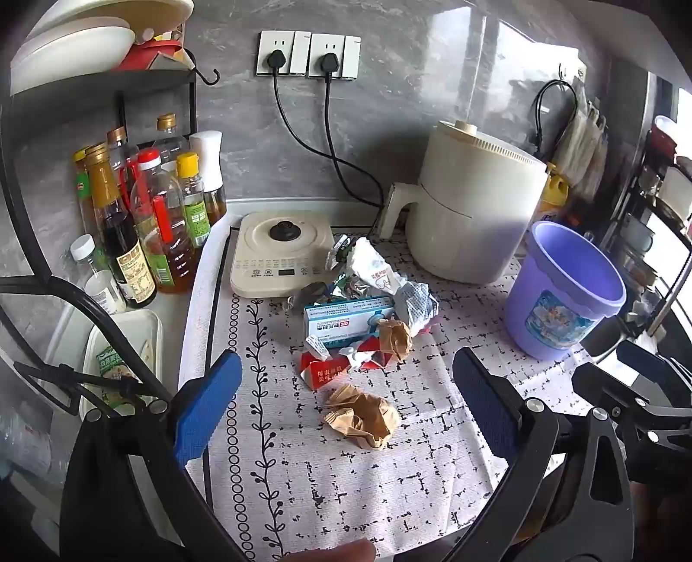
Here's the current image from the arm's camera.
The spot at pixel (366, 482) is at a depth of 0.206 m.
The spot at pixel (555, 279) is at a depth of 0.254 m.
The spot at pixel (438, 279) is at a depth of 0.464 m.
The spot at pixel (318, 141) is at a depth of 0.456 m.
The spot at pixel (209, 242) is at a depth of 0.404 m.
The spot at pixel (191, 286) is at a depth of 0.371 m.
